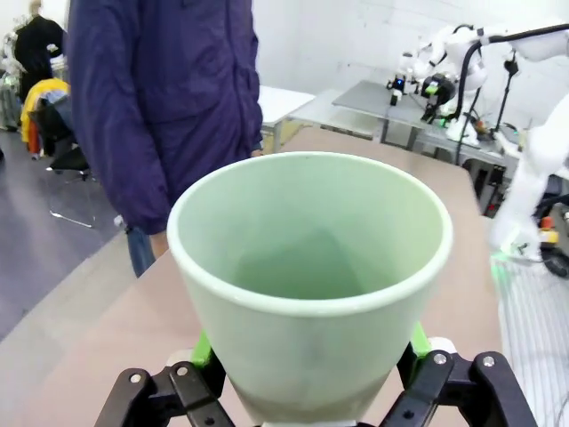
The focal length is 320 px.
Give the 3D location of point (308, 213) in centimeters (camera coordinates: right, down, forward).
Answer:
(0.7, -0.7, 13.2)

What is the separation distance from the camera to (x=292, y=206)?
0.427 ft

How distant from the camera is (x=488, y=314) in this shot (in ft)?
1.594

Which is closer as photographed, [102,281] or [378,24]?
[102,281]

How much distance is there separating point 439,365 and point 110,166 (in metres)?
0.547

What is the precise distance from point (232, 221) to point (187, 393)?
0.064 m

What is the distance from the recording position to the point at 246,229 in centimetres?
12.6

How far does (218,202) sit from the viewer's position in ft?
0.368

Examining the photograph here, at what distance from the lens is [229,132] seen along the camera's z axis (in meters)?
0.628

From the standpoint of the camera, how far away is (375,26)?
112.44 inches

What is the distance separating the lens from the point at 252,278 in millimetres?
138

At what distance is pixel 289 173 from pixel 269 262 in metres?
0.040

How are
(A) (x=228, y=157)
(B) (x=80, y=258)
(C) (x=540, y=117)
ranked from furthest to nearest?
(C) (x=540, y=117) → (B) (x=80, y=258) → (A) (x=228, y=157)

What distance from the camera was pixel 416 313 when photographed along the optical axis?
0.081 meters

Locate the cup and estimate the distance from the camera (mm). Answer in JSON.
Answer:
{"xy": [311, 268], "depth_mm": 144}

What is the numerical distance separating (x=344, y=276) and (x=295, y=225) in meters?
0.032

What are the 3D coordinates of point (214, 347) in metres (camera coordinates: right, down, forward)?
(-0.024, 0.037, 0.094)

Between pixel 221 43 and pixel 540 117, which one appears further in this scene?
pixel 540 117
